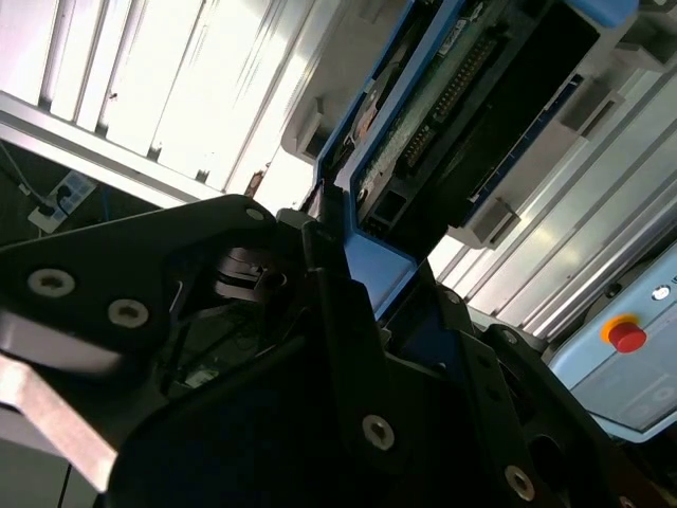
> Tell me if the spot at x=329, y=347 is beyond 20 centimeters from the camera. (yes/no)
no
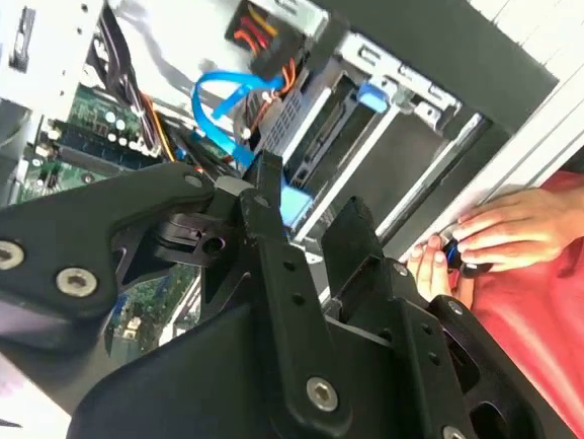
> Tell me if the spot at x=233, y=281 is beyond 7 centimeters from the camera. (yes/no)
yes
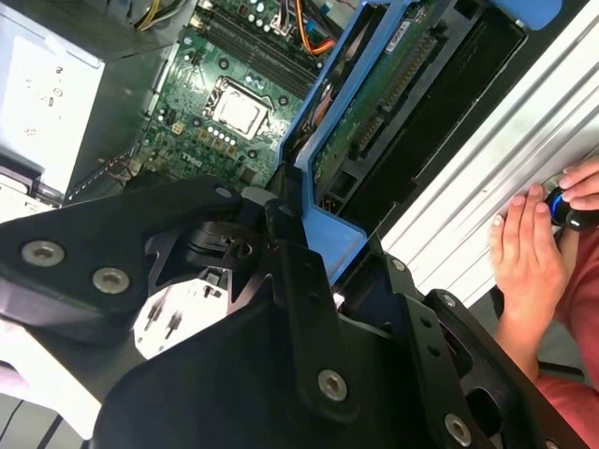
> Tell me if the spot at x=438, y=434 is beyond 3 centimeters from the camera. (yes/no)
yes
